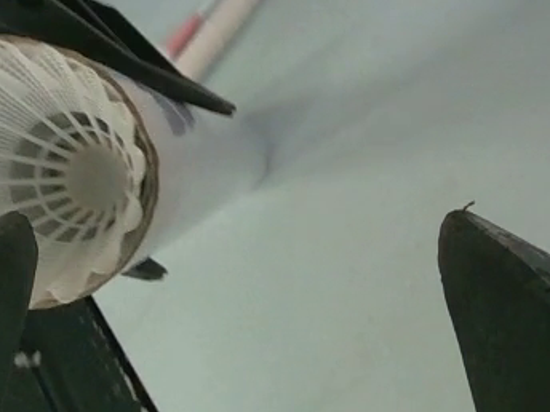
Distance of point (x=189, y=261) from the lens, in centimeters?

Close to 53.7 centimeters.

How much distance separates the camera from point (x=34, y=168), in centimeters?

Maybe 17.9 centimeters.

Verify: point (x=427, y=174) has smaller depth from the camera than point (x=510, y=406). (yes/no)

No.

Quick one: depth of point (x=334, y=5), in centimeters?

The camera is 58.9 centimeters from point (x=334, y=5).

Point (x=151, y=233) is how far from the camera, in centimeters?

16.5 centimeters.

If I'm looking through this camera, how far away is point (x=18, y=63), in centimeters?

Maybe 16.1 centimeters.

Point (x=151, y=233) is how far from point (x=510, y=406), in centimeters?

About 8.7 centimeters apart.

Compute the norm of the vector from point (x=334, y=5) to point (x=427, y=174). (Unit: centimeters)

Around 17.8 centimeters, point to point.

